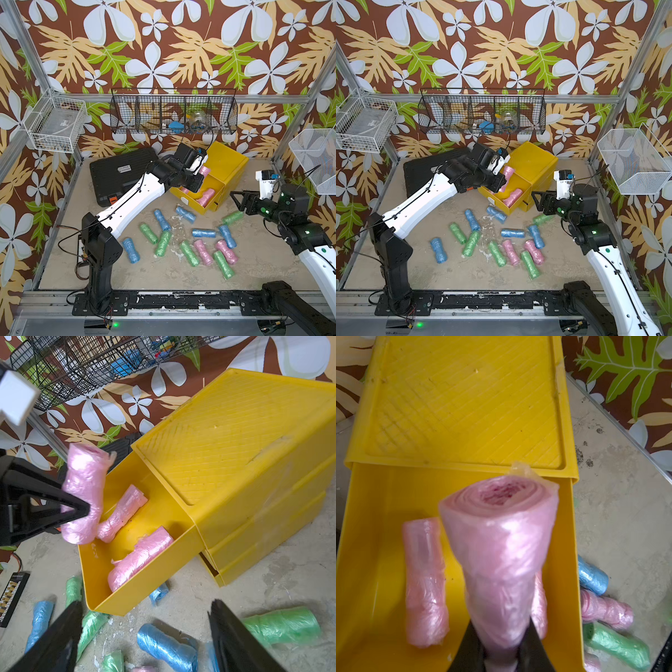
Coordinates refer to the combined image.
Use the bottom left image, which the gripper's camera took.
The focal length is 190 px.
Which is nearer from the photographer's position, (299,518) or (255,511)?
(255,511)

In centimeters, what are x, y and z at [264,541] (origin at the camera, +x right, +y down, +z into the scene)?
(14.6, 5.4, 31.1)

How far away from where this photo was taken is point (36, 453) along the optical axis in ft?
2.482

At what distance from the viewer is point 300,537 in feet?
1.199

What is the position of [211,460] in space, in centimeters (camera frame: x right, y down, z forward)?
(4.9, -4.8, 23.0)

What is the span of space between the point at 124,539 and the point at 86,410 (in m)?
0.545

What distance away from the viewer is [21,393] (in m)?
0.126

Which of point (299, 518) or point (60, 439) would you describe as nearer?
point (299, 518)

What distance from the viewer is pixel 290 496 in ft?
0.858

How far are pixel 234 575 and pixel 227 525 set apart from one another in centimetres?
15.1

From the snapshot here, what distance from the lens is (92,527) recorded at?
210 millimetres

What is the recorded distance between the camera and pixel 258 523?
0.262 meters

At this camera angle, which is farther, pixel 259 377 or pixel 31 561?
pixel 31 561

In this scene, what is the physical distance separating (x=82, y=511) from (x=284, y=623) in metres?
0.300

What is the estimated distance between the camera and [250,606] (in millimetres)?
332

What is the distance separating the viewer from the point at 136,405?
0.577 metres

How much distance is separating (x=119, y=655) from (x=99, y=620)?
7.7cm
